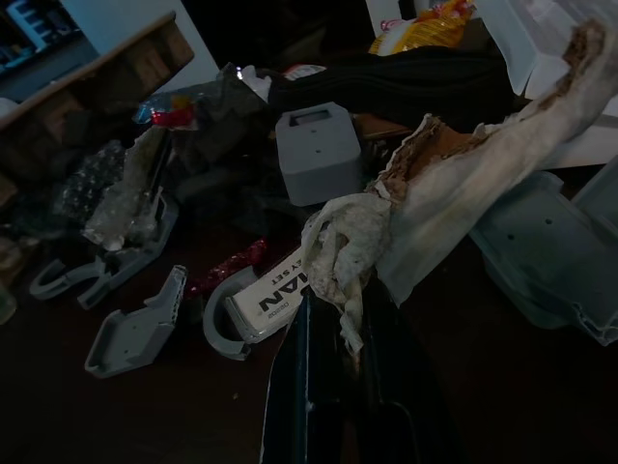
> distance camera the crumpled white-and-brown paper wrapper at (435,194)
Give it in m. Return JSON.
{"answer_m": 0.100}
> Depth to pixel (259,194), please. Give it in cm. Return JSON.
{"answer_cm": 26.9}
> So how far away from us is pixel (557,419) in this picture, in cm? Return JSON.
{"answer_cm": 14.5}
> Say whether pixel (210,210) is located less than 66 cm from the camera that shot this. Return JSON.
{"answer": true}
